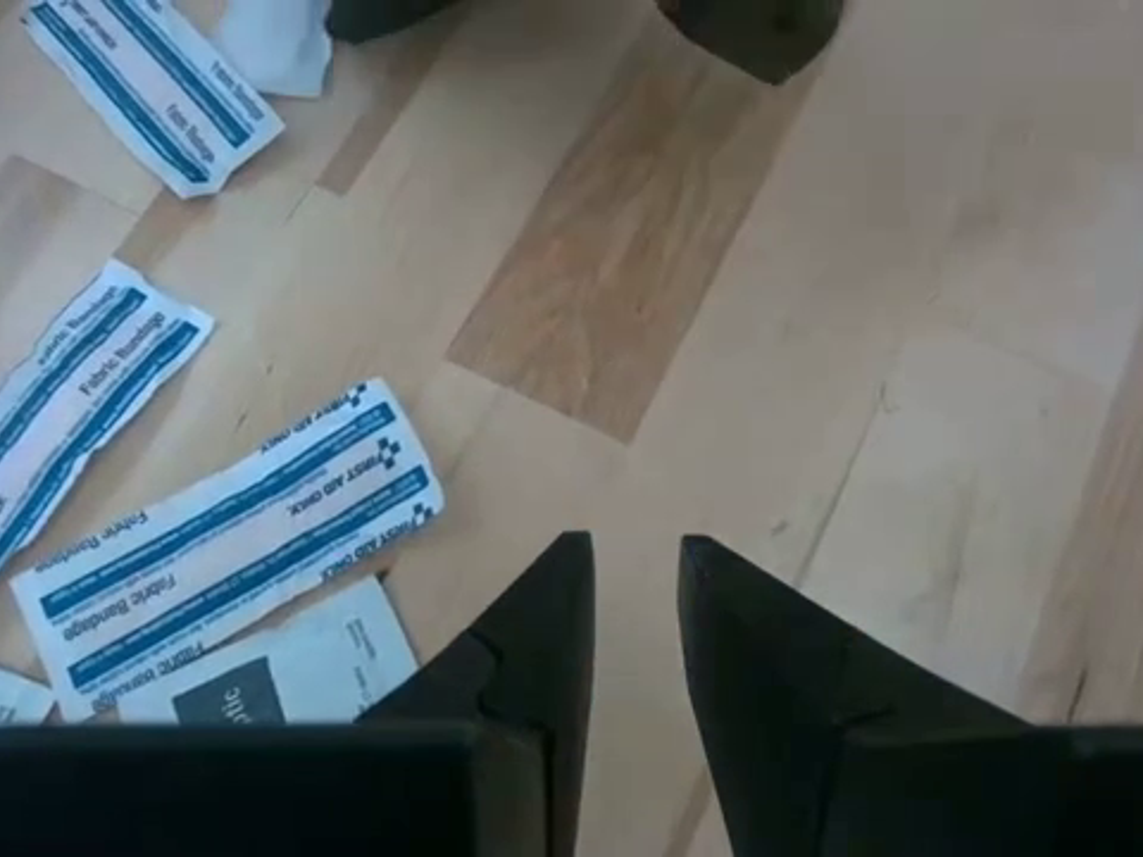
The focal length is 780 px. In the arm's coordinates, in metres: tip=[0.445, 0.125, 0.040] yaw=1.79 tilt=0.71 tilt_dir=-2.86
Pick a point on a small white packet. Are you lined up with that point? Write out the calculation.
Small white packet: pixel (125, 334)
Going straight down, the gripper lands at: (626, 607)
Gap right in the image ≈ -0.114 m
Gap up in the image ≈ 0.062 m
Image right, in the arm's axes = (cos(yaw), sin(yaw)) = (cos(1.79), sin(1.79)) = (-0.217, 0.976)
Image up, in the arm's axes = (-sin(yaw), cos(yaw)) = (-0.976, -0.217)
Move = gap right × image right + gap up × image up = -0.114 × (-0.217, 0.976) + 0.062 × (-0.976, -0.217) = (-0.036, -0.125) m
Target = tip + move = (0.445, 0.125) + (-0.036, -0.125) = (0.409, 0.000) m
Distance to move = √((-0.036)² + (-0.125)²) = 0.130 m
Lined up (within 0.02 m)? 0.130 ≥ 0.02, so no
